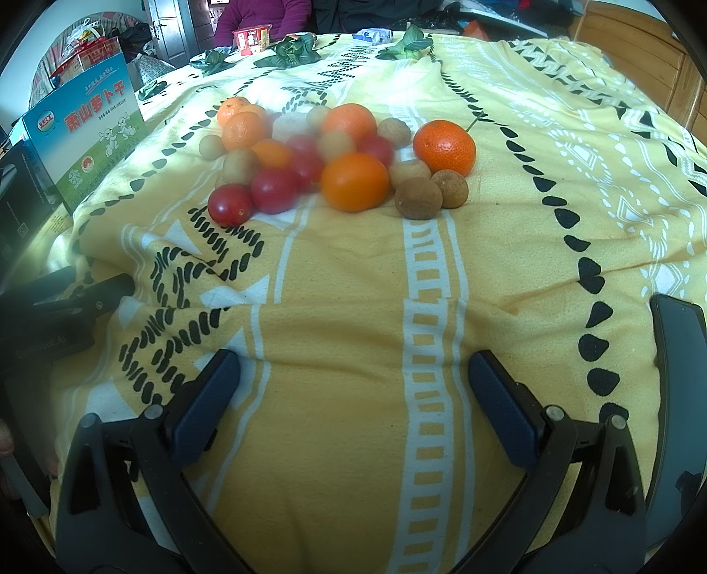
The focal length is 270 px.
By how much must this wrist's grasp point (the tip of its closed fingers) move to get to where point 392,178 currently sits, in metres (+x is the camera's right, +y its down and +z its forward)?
(0.023, -0.094, 0.015)

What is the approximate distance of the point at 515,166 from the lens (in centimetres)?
14.6

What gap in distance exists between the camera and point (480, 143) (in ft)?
0.541

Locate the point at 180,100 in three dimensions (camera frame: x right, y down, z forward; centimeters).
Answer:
(-29.1, -31.0, 32.0)

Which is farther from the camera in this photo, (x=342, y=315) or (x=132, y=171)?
(x=132, y=171)

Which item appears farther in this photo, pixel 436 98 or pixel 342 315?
pixel 436 98

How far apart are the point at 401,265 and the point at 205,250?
0.100 meters

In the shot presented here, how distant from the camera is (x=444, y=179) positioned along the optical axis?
5.19 inches

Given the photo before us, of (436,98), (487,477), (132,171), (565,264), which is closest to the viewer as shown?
(487,477)

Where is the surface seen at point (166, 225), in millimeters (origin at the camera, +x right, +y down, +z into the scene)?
(-113, -34, 137)

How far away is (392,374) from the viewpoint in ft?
0.286

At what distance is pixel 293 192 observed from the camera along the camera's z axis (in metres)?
0.147

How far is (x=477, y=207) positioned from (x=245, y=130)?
0.613ft

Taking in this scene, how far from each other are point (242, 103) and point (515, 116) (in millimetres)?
297

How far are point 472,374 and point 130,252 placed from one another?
0.181 m

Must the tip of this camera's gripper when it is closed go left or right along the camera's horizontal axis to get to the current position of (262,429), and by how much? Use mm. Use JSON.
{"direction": "left", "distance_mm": 30}

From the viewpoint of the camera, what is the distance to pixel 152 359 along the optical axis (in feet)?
0.300

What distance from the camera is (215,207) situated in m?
0.137

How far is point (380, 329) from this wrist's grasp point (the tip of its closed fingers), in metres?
0.043

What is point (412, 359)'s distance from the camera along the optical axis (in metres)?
0.090

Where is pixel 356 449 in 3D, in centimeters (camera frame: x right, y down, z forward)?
(0.2, 5.2, 7.2)

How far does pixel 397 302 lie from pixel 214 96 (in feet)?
1.249

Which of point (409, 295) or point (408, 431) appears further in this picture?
point (409, 295)

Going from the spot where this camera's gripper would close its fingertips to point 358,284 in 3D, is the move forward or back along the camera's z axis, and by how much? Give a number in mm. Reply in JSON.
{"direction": "back", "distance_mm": 22}

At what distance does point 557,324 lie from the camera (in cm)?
8.4

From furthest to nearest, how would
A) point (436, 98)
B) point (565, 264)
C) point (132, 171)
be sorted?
point (436, 98) → point (132, 171) → point (565, 264)

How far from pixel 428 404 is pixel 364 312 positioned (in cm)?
3.9
